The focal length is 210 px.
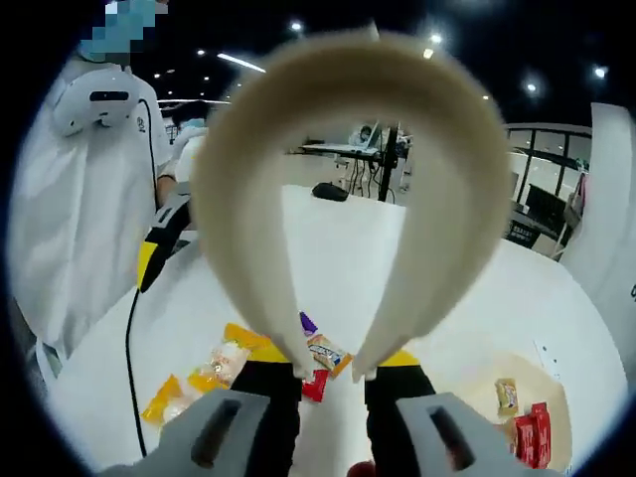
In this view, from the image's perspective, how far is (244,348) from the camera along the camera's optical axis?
14.5 cm

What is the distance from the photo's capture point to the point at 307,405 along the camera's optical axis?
0.407ft

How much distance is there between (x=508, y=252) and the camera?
1.465 feet

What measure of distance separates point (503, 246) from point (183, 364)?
750 millimetres

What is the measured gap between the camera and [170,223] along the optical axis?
0.590 feet

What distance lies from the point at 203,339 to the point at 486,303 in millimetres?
371

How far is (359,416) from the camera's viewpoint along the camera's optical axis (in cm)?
11.9

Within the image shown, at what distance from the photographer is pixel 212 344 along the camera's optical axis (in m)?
0.15

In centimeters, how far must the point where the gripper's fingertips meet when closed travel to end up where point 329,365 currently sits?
5.1

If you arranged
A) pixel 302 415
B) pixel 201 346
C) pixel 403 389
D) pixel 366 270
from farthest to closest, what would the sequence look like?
pixel 366 270, pixel 201 346, pixel 302 415, pixel 403 389

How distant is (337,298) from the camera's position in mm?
235

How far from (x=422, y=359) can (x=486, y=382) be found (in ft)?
0.28

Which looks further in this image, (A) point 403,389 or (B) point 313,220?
(B) point 313,220

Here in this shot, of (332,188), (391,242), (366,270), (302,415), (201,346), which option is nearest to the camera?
(302,415)

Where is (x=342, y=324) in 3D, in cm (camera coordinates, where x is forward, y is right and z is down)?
(20.2, 1.3, 7.8)

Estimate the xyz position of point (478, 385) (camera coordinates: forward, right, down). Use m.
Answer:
(0.137, 0.151, 0.139)

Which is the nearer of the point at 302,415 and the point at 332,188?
the point at 302,415

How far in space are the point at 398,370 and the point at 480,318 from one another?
23.3cm

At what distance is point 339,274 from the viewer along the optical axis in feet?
0.90

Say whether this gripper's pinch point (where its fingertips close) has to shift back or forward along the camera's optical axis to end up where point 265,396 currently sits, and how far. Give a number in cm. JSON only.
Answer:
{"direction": "back", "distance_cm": 7.5}

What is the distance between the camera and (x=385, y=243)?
367 mm

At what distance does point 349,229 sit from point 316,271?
0.15 metres

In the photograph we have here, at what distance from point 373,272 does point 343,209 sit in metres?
0.25

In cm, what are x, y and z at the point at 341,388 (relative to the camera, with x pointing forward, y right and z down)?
(14.1, 1.0, 11.3)

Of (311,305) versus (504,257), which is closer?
(311,305)

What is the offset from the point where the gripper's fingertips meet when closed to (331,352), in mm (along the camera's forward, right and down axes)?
(36, -10, 34)

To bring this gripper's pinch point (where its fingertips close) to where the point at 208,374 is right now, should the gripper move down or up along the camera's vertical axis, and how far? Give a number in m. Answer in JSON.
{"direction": "down", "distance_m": 0.044}
